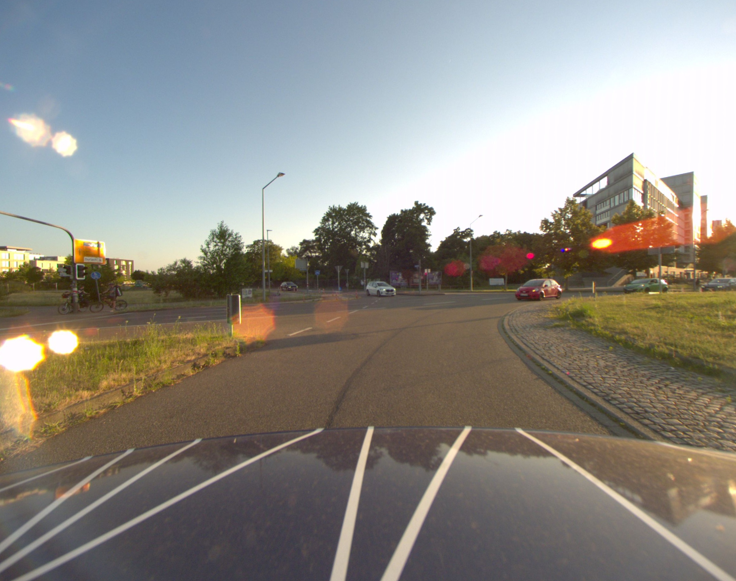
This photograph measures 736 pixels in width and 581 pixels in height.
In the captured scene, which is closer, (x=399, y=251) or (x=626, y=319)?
(x=626, y=319)

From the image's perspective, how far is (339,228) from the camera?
62848 mm

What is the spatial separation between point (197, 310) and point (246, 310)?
137 inches

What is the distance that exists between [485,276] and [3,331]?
71.8 metres

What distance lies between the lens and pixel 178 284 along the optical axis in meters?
26.2

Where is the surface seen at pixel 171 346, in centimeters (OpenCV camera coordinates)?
(-450, 128, 666)

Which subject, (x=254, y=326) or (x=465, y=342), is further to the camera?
(x=254, y=326)

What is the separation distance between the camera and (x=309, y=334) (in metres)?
9.28

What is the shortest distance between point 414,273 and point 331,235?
2232cm

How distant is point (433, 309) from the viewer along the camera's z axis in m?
15.7

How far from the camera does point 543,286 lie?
67.7 ft

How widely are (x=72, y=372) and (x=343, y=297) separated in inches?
1006

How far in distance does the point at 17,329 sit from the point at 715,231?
87558 millimetres

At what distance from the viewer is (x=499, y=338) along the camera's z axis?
7800mm

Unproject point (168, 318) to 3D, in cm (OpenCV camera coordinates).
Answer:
(-1035, 145, 1505)

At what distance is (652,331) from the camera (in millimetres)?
6860

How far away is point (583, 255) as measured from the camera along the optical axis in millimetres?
38398

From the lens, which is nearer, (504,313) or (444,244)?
(504,313)

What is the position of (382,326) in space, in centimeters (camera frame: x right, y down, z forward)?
(54, 130, 1043)

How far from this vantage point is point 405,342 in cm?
759

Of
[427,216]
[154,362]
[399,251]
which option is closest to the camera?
[154,362]

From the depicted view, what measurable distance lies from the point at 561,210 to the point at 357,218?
125ft

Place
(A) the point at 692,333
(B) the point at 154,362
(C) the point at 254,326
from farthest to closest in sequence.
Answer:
(C) the point at 254,326 → (A) the point at 692,333 → (B) the point at 154,362
